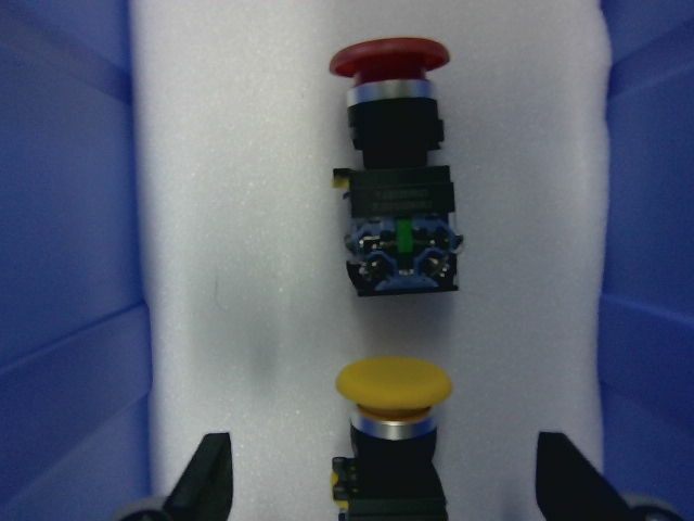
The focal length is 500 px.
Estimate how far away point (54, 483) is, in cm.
13.0
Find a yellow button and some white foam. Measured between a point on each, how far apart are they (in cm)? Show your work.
Yellow button: at (384, 382), depth ≈ 17.1 cm
White foam: at (258, 317), depth ≈ 18.9 cm
Difference across the image ≈ 5.0 cm
Depth difference = 18.9 − 17.1 = 1.8 cm
Total distance = √(difference across the image² + depth difference²) = √(5.0² + 1.8²) = 5.3 cm
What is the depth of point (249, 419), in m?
0.191
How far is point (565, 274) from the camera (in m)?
0.189
